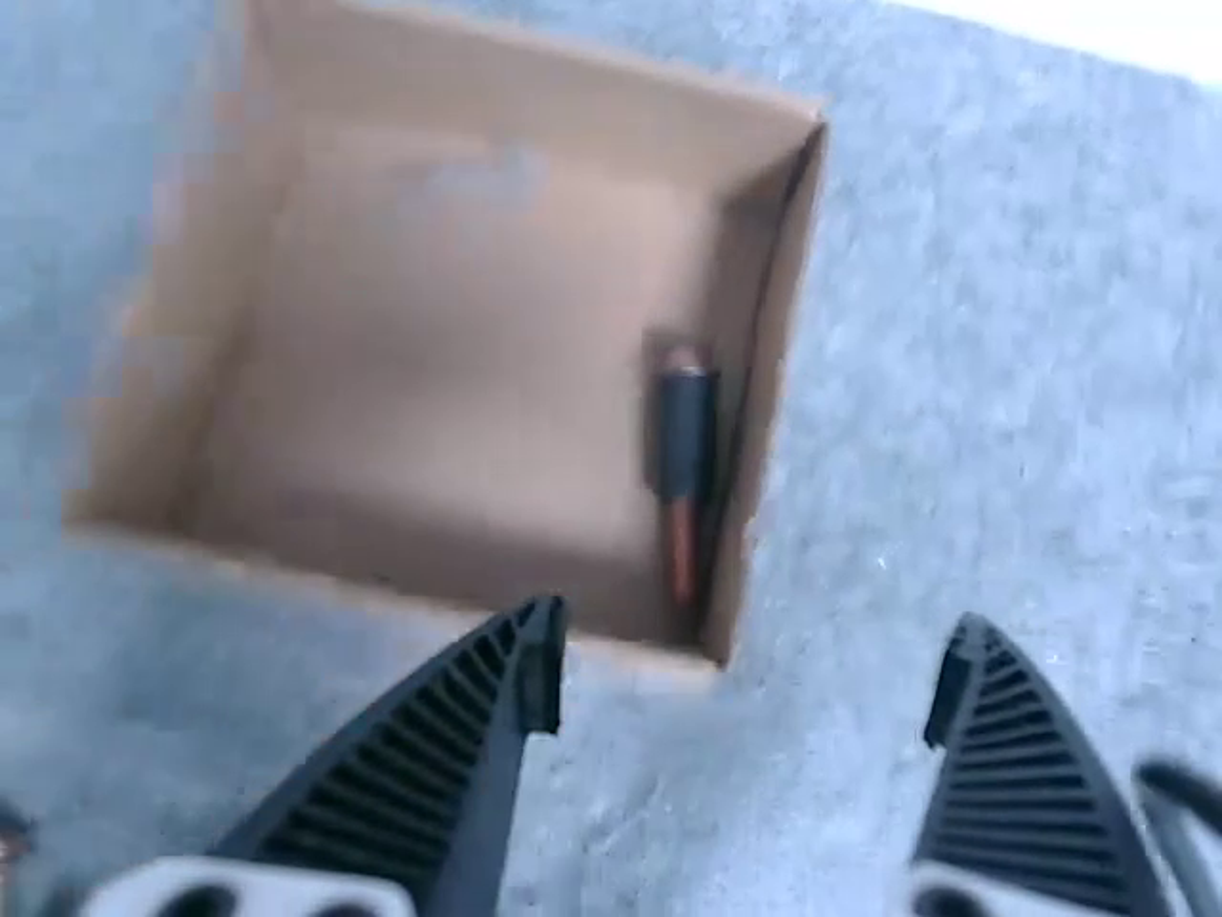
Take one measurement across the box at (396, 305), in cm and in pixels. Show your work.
Actual span ≈ 15.4 cm
Edge pixels: (152, 246), (775, 397)
Span in the image = sqrt((775 - 152)^2 + (397 - 246)^2) = 641 px
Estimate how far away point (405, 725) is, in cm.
9.6
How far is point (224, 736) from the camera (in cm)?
23.0
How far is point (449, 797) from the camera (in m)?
0.09
